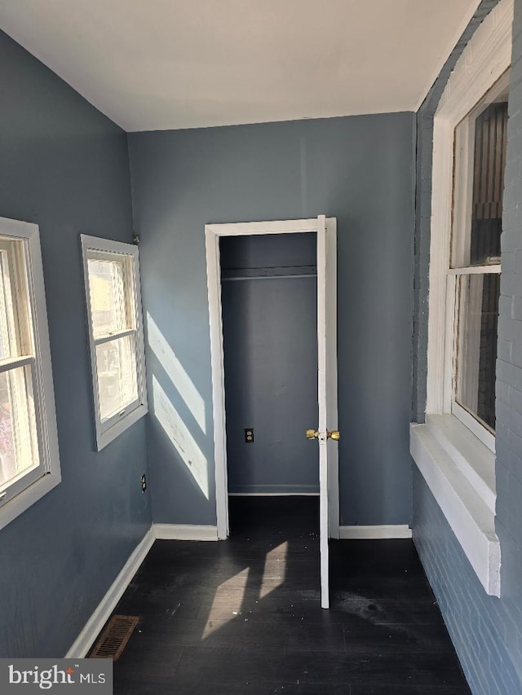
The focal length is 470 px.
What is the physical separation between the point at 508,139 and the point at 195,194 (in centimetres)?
197

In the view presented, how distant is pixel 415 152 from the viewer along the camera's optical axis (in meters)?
2.80

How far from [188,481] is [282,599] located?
1027 mm

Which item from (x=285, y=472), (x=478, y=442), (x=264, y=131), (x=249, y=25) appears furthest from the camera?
(x=285, y=472)

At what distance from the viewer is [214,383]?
10.2 feet

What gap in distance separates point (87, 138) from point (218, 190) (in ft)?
2.76

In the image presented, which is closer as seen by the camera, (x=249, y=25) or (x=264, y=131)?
(x=249, y=25)

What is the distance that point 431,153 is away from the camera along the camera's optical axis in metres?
2.64

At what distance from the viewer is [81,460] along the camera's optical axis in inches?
90.6

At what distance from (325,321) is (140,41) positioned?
60.6 inches

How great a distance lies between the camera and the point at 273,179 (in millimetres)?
2943

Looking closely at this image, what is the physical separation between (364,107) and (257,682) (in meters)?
3.04

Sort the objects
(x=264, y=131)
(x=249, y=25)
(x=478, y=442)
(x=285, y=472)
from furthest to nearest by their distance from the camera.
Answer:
(x=285, y=472)
(x=264, y=131)
(x=478, y=442)
(x=249, y=25)

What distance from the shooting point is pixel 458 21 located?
1863 mm

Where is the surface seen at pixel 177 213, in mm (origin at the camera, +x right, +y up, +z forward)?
(-546, 874, 3043)

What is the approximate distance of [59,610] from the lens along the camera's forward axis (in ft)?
6.81

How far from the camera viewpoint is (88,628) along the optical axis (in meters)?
2.31

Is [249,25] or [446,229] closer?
[249,25]

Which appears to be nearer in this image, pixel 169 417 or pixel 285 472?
pixel 169 417

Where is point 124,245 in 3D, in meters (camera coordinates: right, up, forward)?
(-0.84, 0.63, 2.87)

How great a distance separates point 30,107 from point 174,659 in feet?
8.40

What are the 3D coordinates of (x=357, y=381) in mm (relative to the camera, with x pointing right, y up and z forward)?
(637, -226, 3072)

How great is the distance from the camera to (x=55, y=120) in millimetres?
2125
